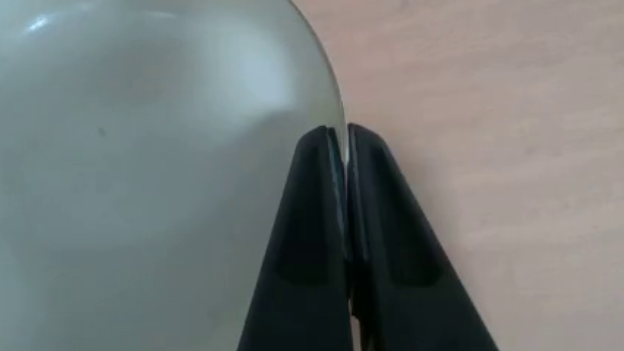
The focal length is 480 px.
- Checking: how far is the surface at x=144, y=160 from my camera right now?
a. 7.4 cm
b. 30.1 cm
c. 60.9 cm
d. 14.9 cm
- d
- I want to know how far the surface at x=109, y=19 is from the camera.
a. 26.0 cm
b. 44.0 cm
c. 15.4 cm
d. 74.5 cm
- c
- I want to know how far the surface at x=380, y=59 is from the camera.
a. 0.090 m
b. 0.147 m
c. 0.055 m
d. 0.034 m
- b
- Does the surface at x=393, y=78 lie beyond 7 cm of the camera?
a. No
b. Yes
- b
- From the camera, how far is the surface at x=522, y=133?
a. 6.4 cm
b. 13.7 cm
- b
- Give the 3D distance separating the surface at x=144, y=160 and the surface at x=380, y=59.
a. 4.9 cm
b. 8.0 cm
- b
